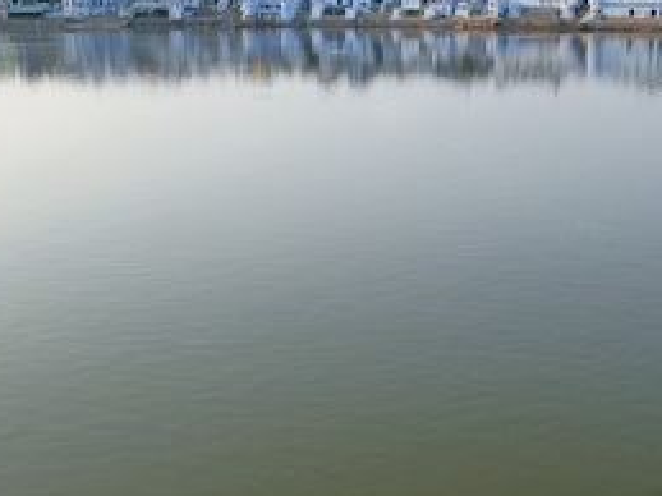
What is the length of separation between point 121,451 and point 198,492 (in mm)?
1428

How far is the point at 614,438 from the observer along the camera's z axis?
33.7ft

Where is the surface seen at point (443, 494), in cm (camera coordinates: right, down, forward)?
(122, 266, 917)

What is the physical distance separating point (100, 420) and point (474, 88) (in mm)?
51078

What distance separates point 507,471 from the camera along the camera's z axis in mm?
9560

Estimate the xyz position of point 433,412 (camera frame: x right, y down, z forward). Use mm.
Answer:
(1336, 2145, 11069)

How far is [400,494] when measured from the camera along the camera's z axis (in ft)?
30.1

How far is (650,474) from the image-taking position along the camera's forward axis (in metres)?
9.42

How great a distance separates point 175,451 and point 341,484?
2.11m

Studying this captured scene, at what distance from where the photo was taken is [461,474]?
9534mm

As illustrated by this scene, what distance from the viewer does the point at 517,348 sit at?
1309cm

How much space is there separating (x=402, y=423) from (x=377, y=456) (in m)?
0.93

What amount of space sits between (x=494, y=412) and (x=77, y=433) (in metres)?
5.26

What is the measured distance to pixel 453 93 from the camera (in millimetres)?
55004

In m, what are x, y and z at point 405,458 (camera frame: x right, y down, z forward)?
(0.87, 2.46, 9.92)

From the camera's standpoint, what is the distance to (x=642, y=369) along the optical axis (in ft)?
40.3

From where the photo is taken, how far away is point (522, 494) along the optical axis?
9.10 metres
